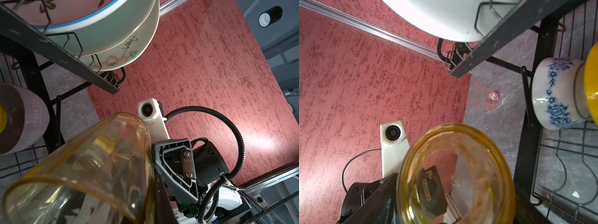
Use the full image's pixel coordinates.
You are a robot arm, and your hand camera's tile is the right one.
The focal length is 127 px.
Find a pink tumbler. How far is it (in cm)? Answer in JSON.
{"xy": [483, 97], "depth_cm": 44.8}
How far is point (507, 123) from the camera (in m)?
0.397
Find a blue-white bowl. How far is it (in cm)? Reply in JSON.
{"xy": [555, 93], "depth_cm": 17.6}
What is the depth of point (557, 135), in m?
0.258
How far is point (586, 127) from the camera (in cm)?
21.8
